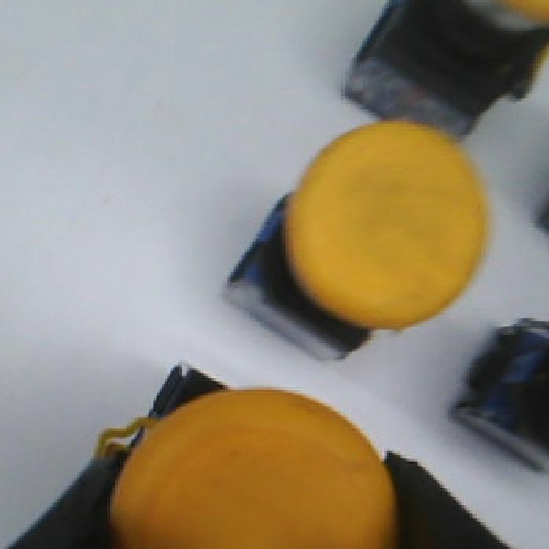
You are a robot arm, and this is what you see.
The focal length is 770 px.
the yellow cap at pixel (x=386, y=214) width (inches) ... 1.5
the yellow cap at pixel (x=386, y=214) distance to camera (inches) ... 5.4
